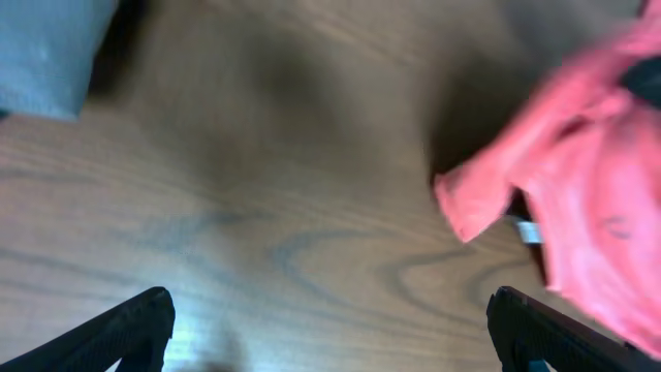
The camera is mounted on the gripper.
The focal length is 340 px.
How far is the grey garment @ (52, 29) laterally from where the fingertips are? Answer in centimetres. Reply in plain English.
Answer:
The off-center distance of the grey garment @ (52, 29) from the gripper centerline is 16.0 centimetres to the left.
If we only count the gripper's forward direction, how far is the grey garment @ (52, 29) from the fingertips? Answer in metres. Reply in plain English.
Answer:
Counting only the direction the gripper points, the grey garment @ (52, 29) is ahead of the jaw tips by 0.138 metres.
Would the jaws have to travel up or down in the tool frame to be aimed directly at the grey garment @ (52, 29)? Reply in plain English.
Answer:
In the gripper's frame, the vertical direction toward the grey garment @ (52, 29) is up.
